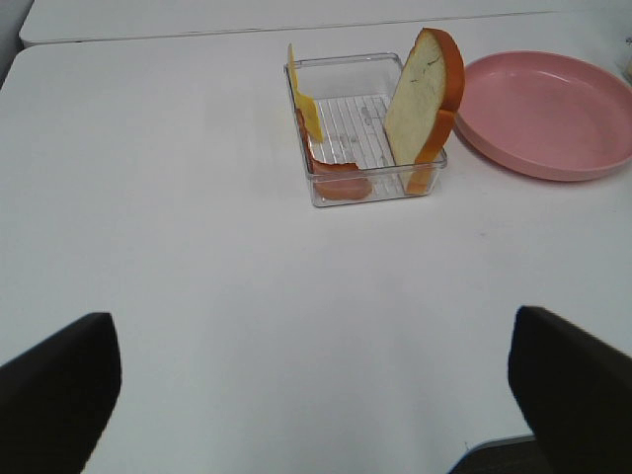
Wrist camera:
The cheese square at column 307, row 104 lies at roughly 21.6 in from the camera.
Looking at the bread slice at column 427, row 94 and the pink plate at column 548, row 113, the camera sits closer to the bread slice.
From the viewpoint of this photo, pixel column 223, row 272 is 16.9 in away.
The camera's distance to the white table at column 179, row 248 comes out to 17.6 in.
